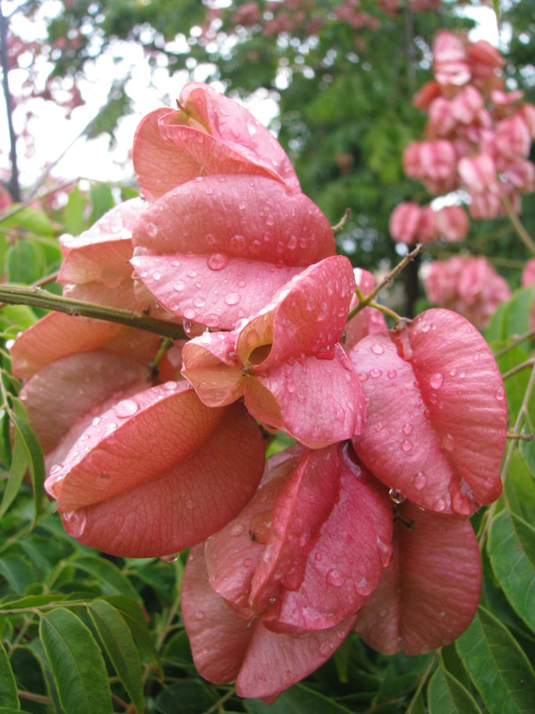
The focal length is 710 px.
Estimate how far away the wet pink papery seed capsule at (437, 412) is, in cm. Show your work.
Endpoints: (437, 308), (437, 513)
Physical size: about 4.4 cm
Apparent size = 513 - 308 = 205 px
Distance from the camera = focal length * physical size / apparent size = 710 * 4.4 / 205 = 15.2 cm
